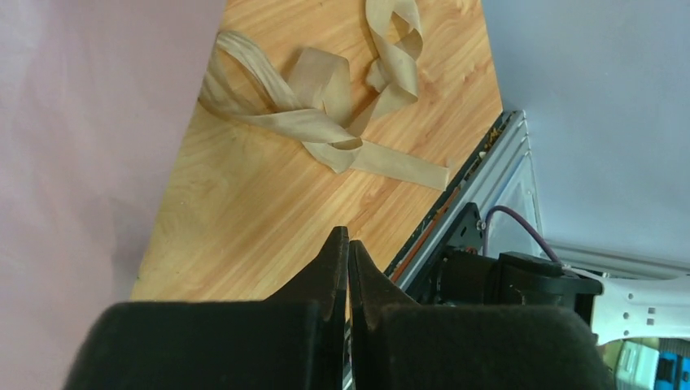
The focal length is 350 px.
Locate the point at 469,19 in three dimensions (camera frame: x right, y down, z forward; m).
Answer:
(0.140, -0.211, 0.410)

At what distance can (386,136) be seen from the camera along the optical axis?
324mm

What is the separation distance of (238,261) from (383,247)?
15.1cm

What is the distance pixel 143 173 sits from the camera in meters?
0.184

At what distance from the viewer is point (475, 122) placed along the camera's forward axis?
1.462 ft

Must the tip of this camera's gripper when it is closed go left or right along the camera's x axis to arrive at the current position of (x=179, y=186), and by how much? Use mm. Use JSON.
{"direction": "left", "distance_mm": 96}

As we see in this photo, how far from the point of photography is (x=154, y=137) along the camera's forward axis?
18.6 centimetres

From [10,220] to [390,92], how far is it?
0.259 m

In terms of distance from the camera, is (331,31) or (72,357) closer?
(72,357)

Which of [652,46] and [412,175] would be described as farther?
[652,46]

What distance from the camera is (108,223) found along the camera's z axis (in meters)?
0.175

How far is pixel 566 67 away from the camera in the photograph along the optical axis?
47.9 cm

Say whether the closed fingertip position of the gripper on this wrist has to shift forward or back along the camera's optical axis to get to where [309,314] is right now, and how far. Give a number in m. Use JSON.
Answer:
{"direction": "back", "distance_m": 0.112}

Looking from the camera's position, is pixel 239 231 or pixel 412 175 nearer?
pixel 239 231

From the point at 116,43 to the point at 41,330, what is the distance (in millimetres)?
140

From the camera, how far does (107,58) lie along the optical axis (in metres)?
0.167

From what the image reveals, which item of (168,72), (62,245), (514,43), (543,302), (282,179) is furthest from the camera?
(514,43)

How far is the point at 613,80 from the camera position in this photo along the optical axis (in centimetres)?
45.6

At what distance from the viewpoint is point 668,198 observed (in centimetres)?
50.9

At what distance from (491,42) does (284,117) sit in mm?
430

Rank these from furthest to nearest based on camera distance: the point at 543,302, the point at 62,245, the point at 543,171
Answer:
the point at 543,171 > the point at 543,302 > the point at 62,245

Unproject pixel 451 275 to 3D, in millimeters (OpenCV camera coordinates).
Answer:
(109, 85, 383)

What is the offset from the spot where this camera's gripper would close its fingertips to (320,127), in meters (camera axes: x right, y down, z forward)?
(-0.019, -0.064, 0.076)

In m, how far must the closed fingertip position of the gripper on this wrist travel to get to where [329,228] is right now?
0.136

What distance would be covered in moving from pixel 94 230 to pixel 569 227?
0.708 meters

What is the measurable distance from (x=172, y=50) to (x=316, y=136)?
92mm

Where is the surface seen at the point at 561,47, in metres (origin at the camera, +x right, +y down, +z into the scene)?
(0.282, -0.203, 0.467)
